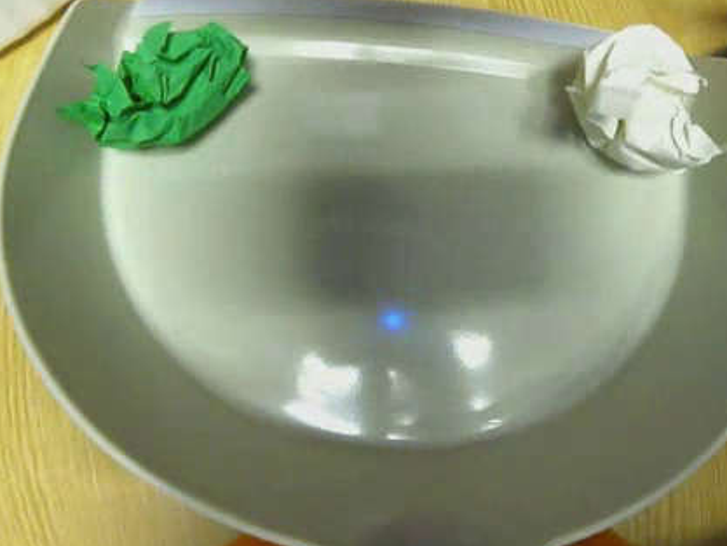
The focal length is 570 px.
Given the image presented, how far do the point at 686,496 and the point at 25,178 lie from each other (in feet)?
0.698

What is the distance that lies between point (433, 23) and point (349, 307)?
0.094 metres

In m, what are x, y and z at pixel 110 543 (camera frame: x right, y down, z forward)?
(-0.080, 0.093, 0.140)

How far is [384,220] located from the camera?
0.479 ft

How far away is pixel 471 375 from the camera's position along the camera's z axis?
0.444 feet

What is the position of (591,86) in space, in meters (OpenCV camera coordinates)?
(0.060, -0.057, 0.133)

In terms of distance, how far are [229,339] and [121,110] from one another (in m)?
0.074

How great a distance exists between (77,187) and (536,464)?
13.5 centimetres

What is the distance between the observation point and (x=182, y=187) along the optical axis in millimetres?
144

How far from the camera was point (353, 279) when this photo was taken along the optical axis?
142 mm

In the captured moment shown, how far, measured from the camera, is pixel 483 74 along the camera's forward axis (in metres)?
0.153

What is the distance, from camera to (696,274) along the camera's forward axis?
13.2 cm

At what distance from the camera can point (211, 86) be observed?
137mm

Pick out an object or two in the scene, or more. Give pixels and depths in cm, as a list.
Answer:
- grey dustpan (398, 316): 13.9 cm
- white paper wad (642, 98): 13.0 cm
- green paper wad (168, 84): 13.6 cm

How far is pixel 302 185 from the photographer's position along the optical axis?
0.147 meters
